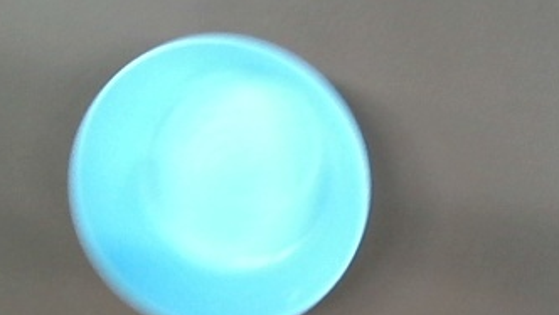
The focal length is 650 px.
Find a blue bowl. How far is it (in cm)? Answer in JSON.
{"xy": [219, 176], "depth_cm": 29.7}
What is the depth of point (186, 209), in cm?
30.2
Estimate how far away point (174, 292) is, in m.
0.287
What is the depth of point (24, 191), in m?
0.316
